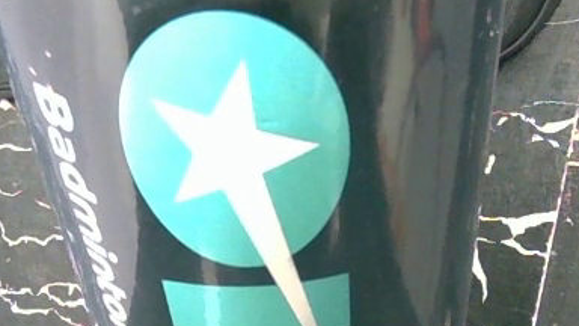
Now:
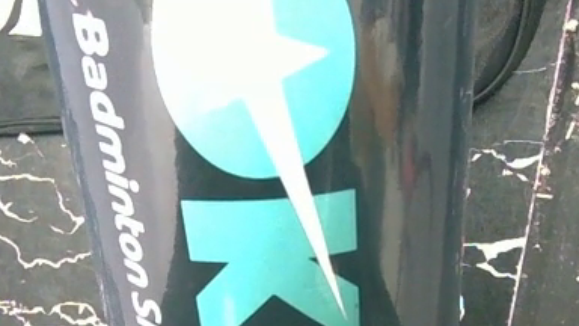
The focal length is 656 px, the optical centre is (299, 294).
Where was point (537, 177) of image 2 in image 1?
[570, 143]
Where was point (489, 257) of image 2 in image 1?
[515, 233]
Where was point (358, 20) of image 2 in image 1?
moved
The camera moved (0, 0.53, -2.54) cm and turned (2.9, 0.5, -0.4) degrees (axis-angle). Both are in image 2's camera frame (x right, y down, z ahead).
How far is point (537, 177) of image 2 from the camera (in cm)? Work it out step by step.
In image 1: (570, 143)
Lens distortion: small
With the camera's turn undone = (570, 143) rotated by (-2.9, -0.5, 0.4) degrees = (562, 180)
Disparity in x = 562 - 537 = 25 px
Pixels from centre = 562 - 299 = 263 px
Depth = (focal length * move right - pixels from centre * move ahead) / disparity = (656 * 0 - 263 * (-2.54)) / 25 = (0 - (-668.02)) / 25 = 668.02 / 25 = 26.7 cm
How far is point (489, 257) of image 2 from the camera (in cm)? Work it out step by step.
In image 1: (515, 233)
Lens distortion: small
With the camera's turn undone = (515, 233) rotated by (-2.9, -0.5, 0.4) degrees = (508, 268)
Disparity in x = 508 - 489 = 19 px
Pixels from centre = 508 - 299 = 209 px
Depth = (focal length * move right - pixels from centre * move ahead) / disparity = (656 * 0 - 209 * (-2.54)) / 19 = (0 - (-530.86)) / 19 = 530.86 / 19 = 27.9 cm
